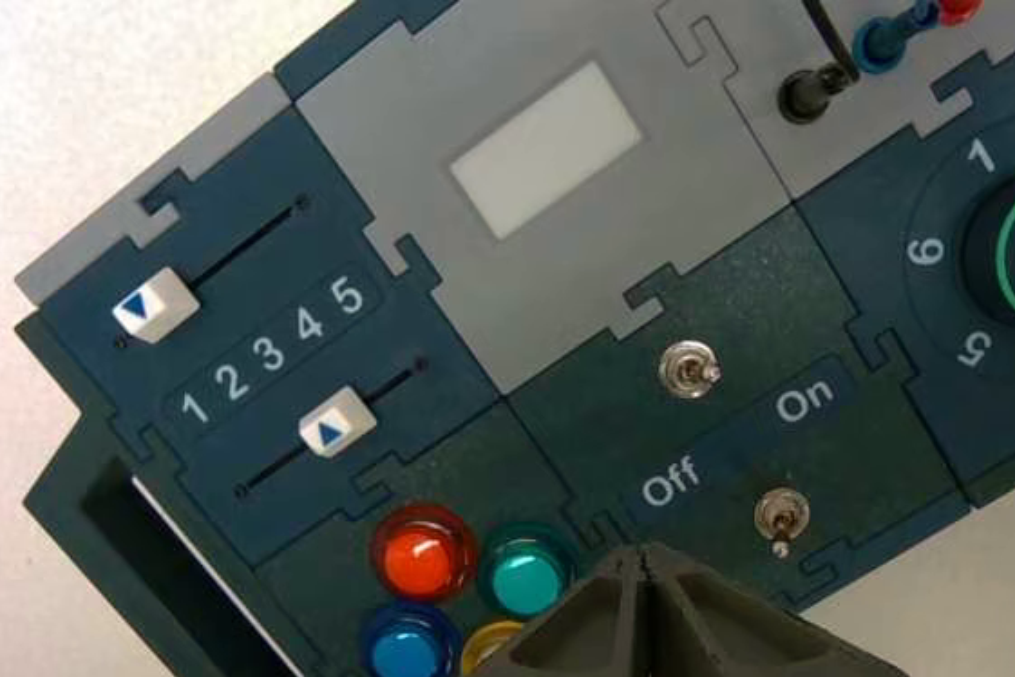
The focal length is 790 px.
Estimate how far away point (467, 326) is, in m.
0.225
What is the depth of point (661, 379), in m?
0.227
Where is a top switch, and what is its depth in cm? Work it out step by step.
Position in the image: (160, 306)
Opposite edges: (127, 331), (186, 285)
Apparent span = sqrt((186 - 127)^2 + (331 - 285)^2) = 75 px
Physical span ≈ 1.9 cm
Distance = focal length * physical span / apparent span = 790 * 1.9 / 75 = 20.0 cm
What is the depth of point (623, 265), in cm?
22.0
